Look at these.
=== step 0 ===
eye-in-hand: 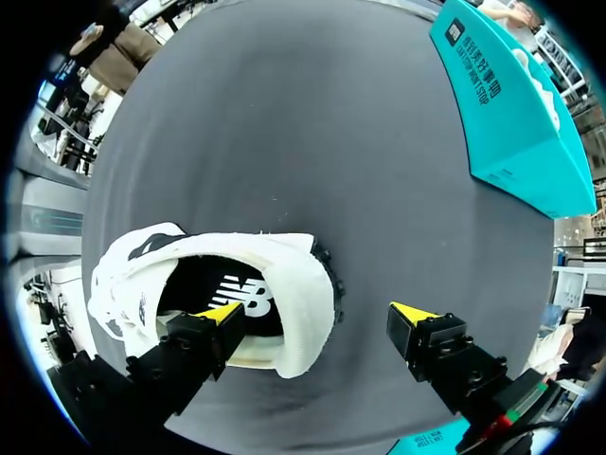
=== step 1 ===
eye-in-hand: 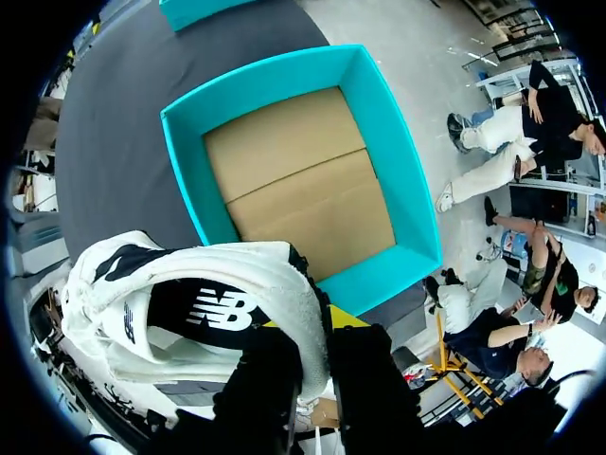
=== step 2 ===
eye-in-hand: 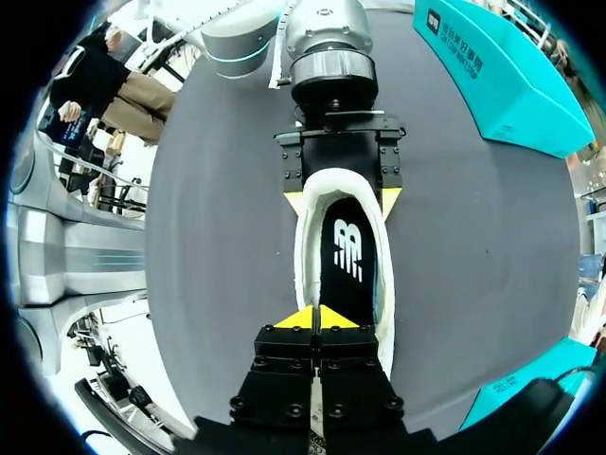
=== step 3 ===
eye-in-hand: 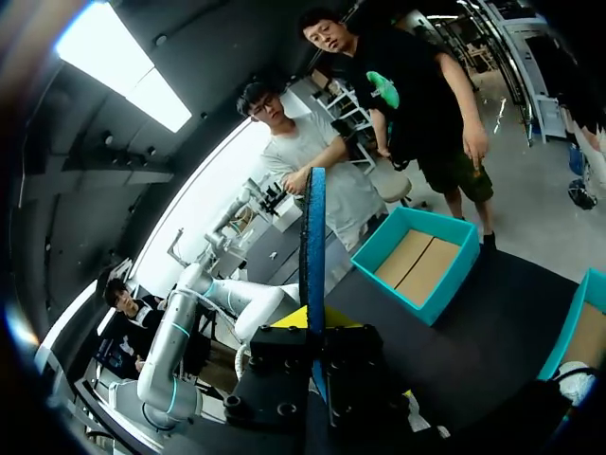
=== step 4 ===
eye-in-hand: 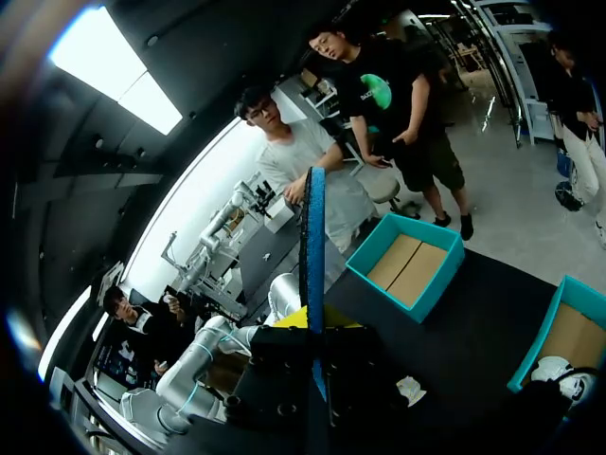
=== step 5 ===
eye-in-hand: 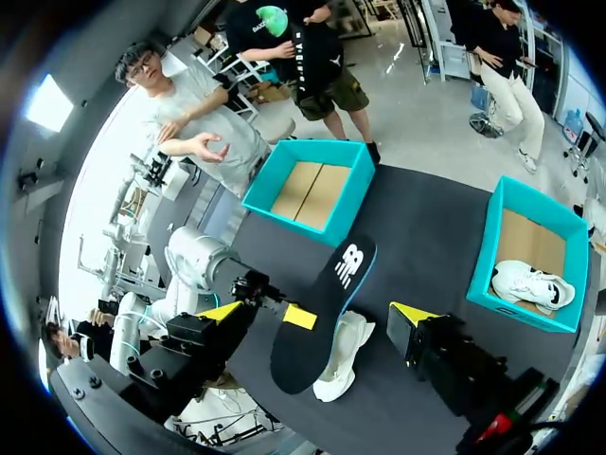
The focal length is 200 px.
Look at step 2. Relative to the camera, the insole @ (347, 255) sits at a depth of 19 centimeters.
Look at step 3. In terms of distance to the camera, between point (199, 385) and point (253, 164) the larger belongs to point (253, 164).
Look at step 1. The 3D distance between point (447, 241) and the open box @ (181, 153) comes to 172 centimeters.
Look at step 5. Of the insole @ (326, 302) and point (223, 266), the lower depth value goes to the insole @ (326, 302).
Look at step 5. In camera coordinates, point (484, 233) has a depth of 41 centimeters.
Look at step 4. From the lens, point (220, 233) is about 421 centimeters away.
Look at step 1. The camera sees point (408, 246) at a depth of 36 centimeters.
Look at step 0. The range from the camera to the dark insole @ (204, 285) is 14 centimeters.
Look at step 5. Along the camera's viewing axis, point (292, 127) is 158 centimeters out.
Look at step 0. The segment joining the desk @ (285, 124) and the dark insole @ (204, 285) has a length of 17 centimeters.
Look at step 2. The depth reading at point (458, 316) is 19 centimeters.
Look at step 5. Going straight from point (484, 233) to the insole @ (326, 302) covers 49 centimeters.
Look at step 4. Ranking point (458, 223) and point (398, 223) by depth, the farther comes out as point (458, 223).
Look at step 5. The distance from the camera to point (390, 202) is 58 centimeters.
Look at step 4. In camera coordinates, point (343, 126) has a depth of 420 centimeters.
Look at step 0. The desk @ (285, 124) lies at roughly 19 centimeters from the camera.
